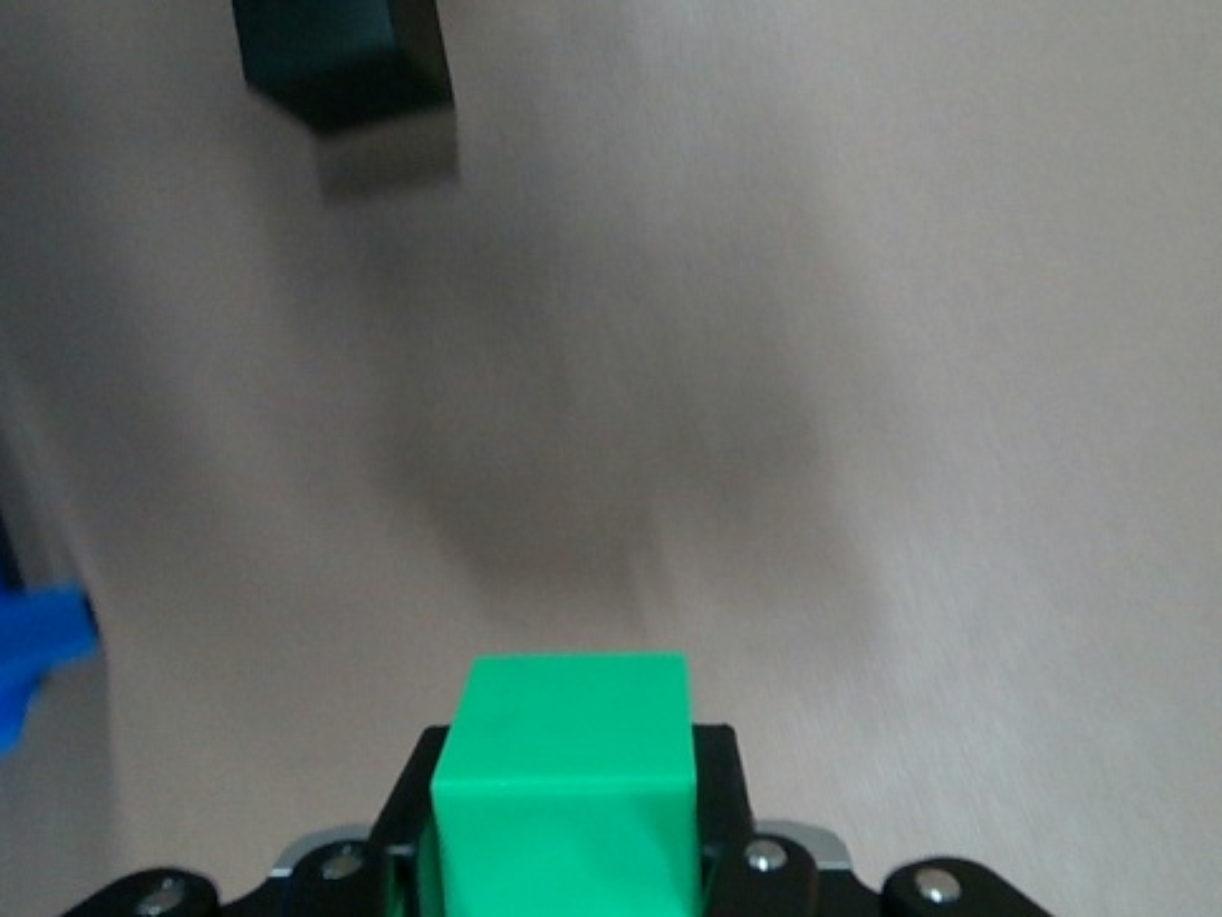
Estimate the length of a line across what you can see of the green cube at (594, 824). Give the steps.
Real size ~ 3.3 cm
Opposite edges: (438, 827), (696, 823)
Size in the image = sqrt((696 - 438)**2 + (827 - 823)**2) = 258 px
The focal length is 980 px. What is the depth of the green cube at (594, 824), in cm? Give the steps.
Distance from the camera = focal length * real size / size in the image = 980 * 3.3 / 258 = 12.5 cm
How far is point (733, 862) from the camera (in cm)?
11.5
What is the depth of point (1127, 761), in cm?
21.2
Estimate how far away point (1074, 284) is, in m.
0.214
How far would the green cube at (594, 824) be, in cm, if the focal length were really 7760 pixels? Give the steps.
Distance from the camera = focal length * real size / size in the image = 7760 * 3.3 / 258 = 99.3 cm
